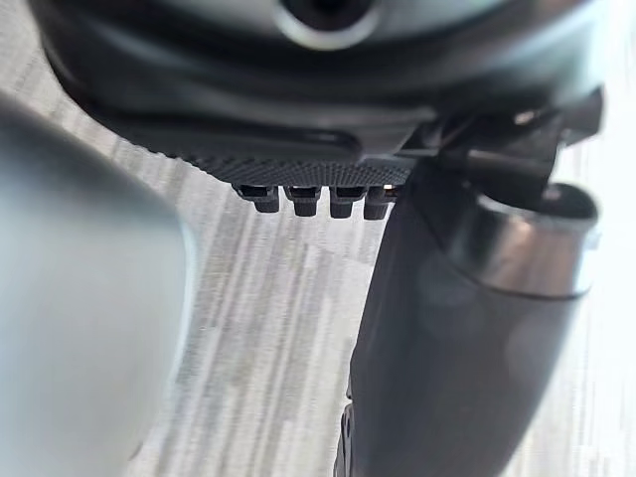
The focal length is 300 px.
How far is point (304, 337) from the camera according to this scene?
0.662m

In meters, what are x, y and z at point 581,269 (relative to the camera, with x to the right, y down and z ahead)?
(0.038, 0.002, 0.044)

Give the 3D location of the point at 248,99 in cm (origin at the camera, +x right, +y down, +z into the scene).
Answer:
(-1.3, -2.5, 4.8)

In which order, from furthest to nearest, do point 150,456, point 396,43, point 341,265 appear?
point 341,265 → point 150,456 → point 396,43

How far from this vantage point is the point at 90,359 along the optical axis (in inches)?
6.91

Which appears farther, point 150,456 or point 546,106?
point 150,456

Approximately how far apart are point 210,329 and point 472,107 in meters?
0.622

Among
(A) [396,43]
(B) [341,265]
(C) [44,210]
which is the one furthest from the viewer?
(B) [341,265]

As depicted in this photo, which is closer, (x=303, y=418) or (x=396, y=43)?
(x=396, y=43)

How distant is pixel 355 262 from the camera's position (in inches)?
28.72

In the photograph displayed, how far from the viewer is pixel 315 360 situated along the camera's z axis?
66.7cm

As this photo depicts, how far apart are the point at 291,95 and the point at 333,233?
66.7cm

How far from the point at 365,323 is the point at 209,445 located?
2.135 feet

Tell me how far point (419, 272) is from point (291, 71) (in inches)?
1.49

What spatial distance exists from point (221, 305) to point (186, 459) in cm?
28.5

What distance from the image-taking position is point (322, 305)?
685mm

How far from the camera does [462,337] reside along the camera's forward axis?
4.8cm

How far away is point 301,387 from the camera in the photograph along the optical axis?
0.649 meters

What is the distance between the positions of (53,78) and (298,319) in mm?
645

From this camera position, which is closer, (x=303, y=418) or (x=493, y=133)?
(x=493, y=133)

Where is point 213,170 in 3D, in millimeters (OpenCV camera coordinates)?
(-30, -21, 76)

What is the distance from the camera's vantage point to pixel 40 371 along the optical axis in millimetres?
141

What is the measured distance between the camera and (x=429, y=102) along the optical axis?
47 millimetres
